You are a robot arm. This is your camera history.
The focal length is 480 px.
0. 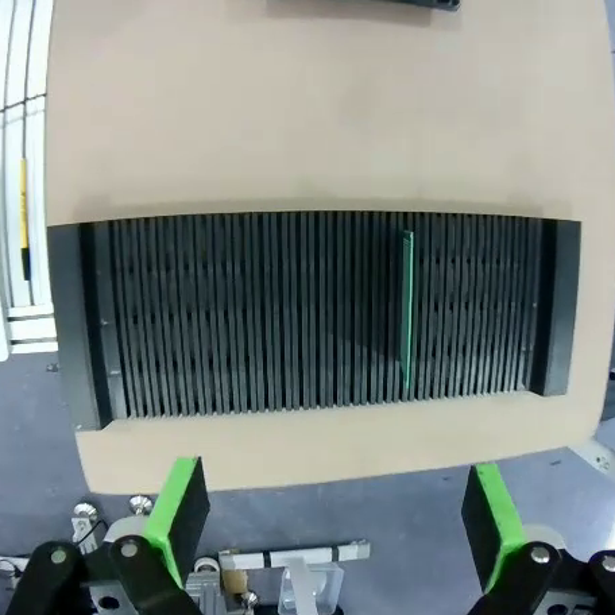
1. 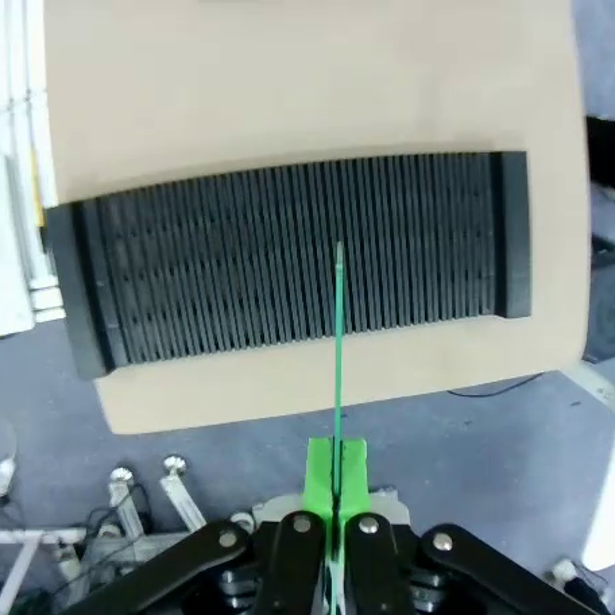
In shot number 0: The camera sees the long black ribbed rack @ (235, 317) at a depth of 0.41 m.
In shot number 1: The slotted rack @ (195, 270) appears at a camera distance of 0.46 m.
